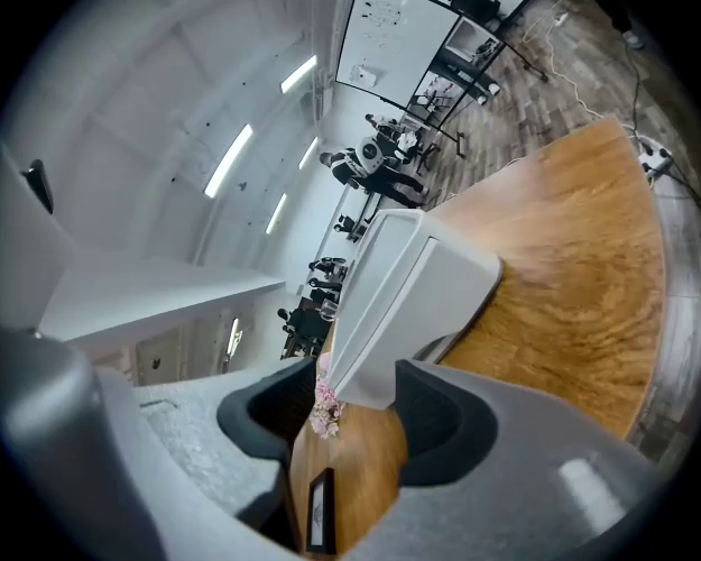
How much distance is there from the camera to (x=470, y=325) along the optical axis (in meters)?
0.119

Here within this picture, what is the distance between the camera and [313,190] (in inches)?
206.77

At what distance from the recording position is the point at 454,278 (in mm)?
102

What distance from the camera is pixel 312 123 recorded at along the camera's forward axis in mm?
4297

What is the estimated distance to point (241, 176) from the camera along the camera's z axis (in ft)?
10.162

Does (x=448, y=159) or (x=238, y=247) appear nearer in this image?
(x=448, y=159)

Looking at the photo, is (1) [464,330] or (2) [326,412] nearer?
(1) [464,330]

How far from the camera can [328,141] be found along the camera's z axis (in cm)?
511.3

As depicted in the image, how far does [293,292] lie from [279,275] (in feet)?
2.333

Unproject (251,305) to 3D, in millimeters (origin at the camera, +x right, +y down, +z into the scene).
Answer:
(-3154, 818, 4965)

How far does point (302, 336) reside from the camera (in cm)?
208.8

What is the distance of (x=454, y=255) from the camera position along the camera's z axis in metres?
0.096

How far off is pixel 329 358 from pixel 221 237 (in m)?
4.380

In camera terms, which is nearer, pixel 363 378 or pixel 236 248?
pixel 363 378

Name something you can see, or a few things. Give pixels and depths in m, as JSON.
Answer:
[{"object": "box", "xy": [412, 284], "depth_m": 0.106}]

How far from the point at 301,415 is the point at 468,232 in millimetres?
217

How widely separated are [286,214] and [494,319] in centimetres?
597.2

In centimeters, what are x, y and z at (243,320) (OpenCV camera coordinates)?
(-345.1, 130.4, 492.1)
